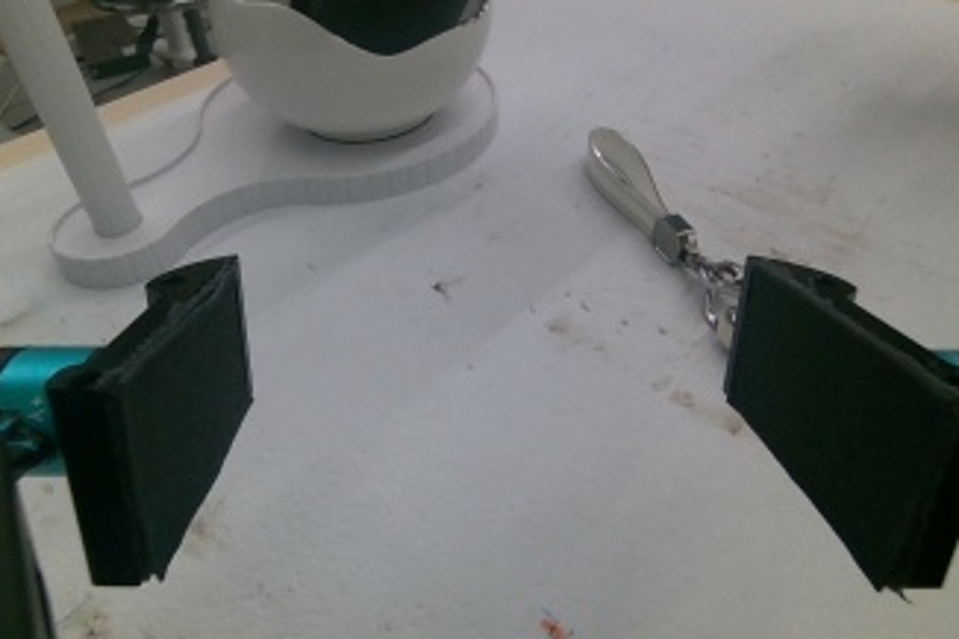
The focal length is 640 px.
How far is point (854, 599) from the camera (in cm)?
16.7
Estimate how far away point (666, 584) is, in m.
0.172
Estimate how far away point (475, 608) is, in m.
0.169
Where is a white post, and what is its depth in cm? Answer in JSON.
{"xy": [101, 195], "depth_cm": 26.5}
